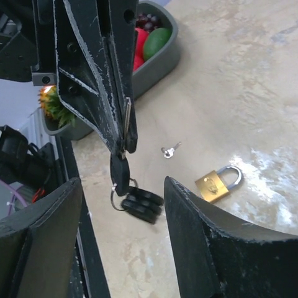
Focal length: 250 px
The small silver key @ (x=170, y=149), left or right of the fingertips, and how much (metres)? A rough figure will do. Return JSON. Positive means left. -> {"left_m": -0.08}
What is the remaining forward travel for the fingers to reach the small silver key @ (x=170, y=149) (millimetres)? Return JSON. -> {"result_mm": 174}
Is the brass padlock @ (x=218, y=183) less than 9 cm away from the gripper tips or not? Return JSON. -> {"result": false}
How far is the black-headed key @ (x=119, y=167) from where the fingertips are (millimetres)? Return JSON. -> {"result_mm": 12}
